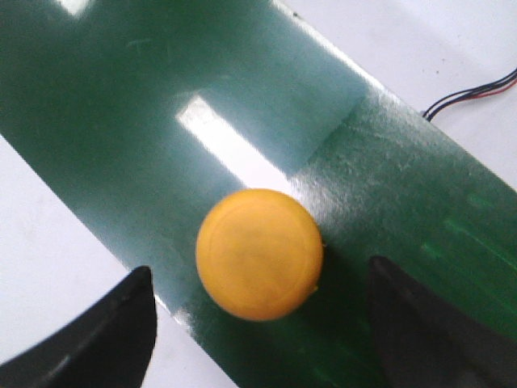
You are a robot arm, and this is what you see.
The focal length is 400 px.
how far do I still have to push forward to be even with the yellow button
(in metres) Tell me briefly. Roughly 0.022 m ahead of the tips.
Sideways adjustment for the yellow button (metres)? Tell me briefly. That's 0.002 m to the left.
For the yellow button, give the up-or-down offset from the gripper's boresight in the wrist image. (in metres) Tell me briefly. Jog 0.003 m up.
